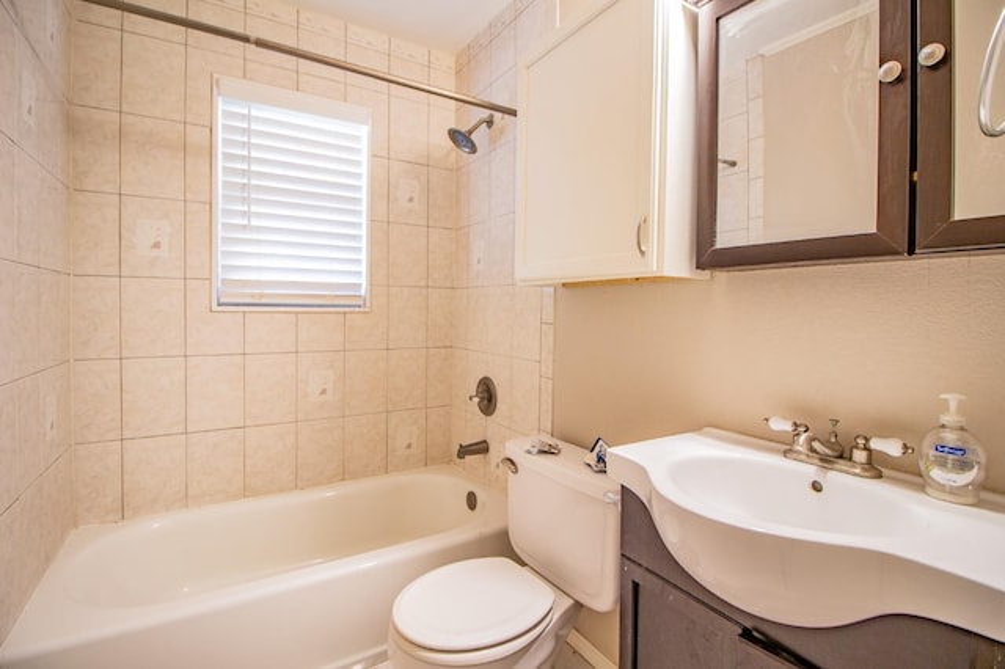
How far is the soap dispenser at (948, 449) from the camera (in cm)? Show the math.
Edges: (962, 395), (937, 499)
Actual size ~ 16.6 cm
Size in pixels = sqrt((962 - 937)**2 + (499 - 395)**2) = 107 px
Focal length ~ 460 px
Distance = focal length * actual size / size in pixels = 460 * 16.6 / 107 = 71.4 cm
